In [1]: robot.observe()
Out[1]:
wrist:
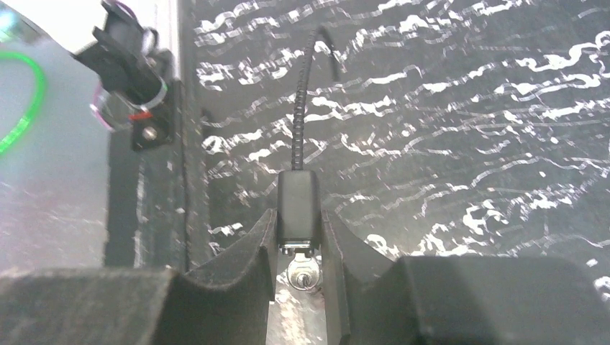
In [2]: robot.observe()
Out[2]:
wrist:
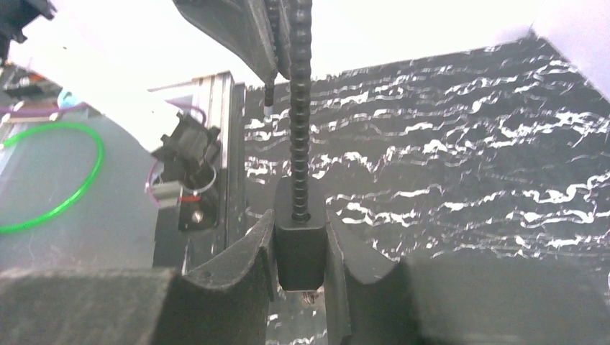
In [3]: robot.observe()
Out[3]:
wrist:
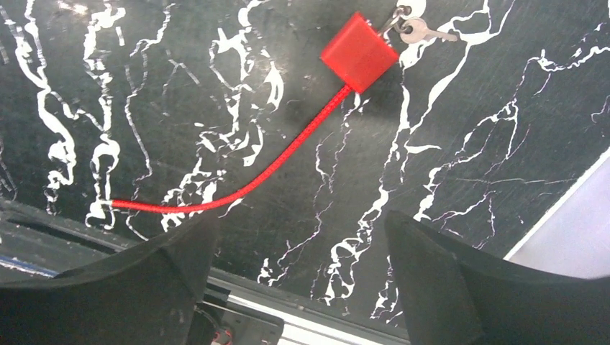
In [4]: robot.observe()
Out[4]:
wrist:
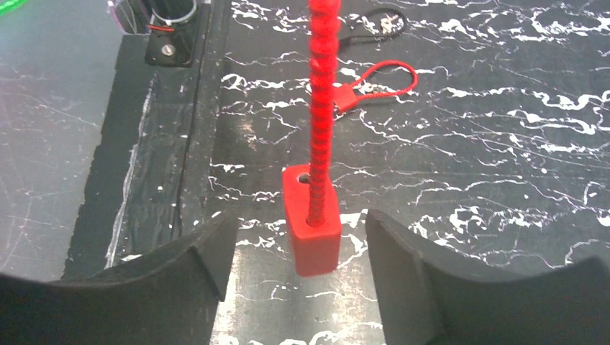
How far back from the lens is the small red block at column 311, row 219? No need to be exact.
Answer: 10cm
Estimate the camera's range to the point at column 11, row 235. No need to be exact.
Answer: 37cm
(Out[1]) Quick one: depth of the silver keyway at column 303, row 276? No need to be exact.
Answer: 13cm
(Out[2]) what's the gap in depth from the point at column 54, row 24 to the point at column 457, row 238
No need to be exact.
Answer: 10cm
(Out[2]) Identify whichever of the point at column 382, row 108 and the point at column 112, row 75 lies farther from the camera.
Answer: The point at column 382, row 108
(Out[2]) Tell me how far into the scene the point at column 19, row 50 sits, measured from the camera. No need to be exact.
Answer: 35cm
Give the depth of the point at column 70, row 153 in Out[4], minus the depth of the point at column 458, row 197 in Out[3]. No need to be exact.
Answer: 18cm
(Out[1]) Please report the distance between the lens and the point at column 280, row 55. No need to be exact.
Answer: 51cm
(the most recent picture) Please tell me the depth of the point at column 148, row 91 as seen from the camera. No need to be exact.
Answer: 44cm
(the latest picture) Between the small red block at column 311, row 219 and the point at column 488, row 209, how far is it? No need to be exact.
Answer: 37cm
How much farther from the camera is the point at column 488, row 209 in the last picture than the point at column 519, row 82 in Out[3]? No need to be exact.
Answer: 21cm
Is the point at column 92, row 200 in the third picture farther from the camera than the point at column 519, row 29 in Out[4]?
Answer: No
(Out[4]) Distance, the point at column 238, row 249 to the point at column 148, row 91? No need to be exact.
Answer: 26cm
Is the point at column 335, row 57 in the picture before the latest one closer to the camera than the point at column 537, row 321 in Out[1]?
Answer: No
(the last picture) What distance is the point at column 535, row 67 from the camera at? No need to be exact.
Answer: 47cm
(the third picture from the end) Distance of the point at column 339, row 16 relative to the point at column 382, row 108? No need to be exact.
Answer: 23cm
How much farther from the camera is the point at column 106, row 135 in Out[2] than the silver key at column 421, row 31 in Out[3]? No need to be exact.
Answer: 52cm
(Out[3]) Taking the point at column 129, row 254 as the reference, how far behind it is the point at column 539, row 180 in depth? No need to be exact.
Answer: 12cm
